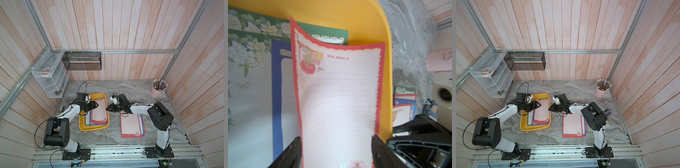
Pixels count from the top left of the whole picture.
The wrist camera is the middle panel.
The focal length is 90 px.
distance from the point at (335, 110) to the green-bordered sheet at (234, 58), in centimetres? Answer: 13.4 cm
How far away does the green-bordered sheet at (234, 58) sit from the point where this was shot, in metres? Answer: Approximately 0.092 m.
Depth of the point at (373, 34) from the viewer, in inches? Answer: Looks like 5.5 in.
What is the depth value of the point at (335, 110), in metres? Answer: 0.154 m from the camera.
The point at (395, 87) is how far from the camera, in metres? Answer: I'd say 0.298 m.
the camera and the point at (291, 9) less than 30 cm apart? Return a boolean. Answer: True
